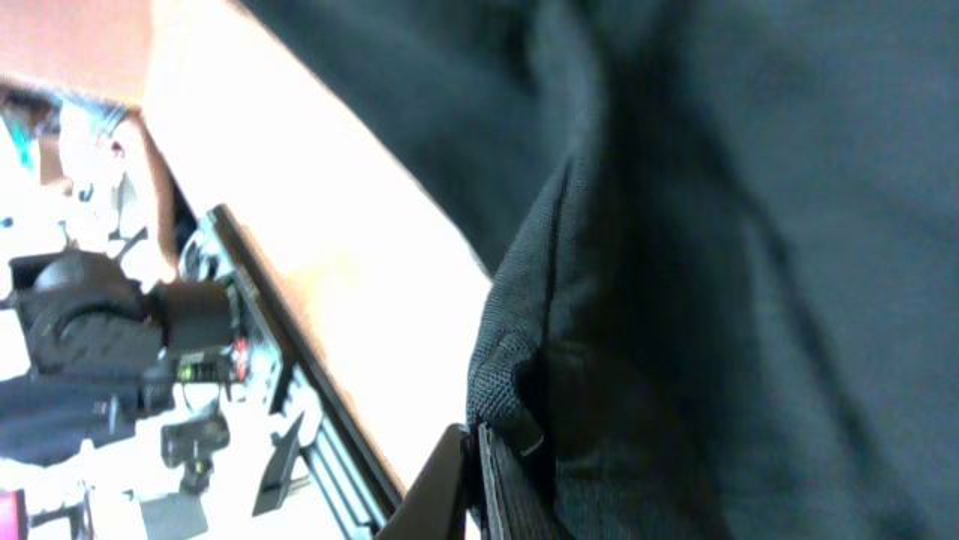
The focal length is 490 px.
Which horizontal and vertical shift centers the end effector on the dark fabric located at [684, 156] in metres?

right by 0.073 and up by 0.036

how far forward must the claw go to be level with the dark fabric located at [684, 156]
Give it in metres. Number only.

0.101

